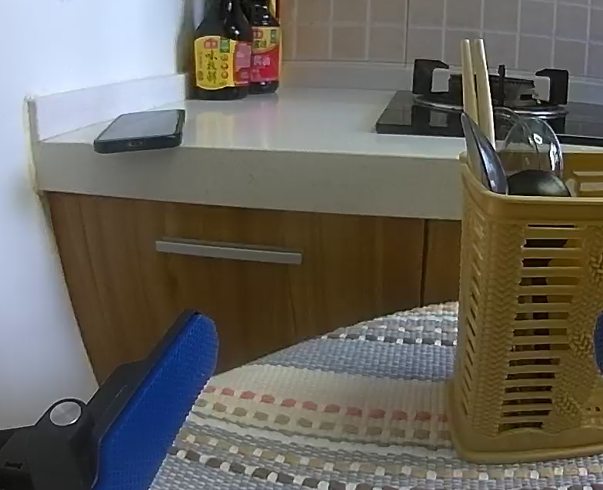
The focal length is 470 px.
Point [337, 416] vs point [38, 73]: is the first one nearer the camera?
Yes
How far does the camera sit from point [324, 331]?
Roughly 43.9 centimeters
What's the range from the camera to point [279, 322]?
Roughly 44.7 centimeters
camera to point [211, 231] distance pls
Roughly 42.5 centimeters
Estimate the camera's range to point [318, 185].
Roughly 37.1 centimeters
